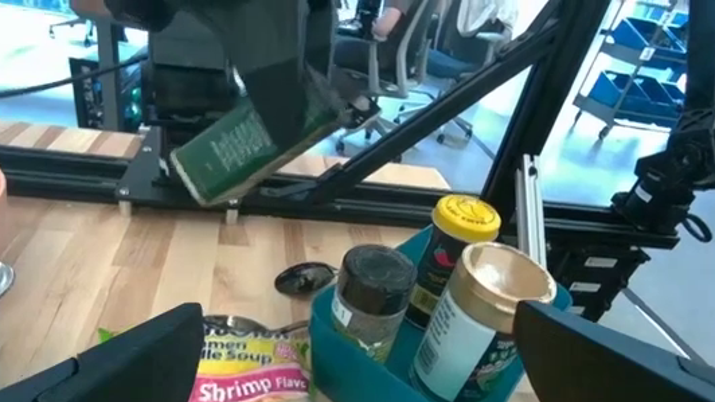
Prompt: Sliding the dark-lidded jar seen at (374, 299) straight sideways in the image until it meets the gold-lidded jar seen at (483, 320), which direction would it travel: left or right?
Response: Right

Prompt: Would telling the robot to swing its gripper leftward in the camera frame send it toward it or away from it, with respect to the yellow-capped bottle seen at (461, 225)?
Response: Away from it

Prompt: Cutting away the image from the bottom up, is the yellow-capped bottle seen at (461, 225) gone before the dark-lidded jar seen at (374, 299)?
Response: No

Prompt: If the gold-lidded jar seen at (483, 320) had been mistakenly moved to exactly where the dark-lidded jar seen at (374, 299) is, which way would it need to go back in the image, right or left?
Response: Right

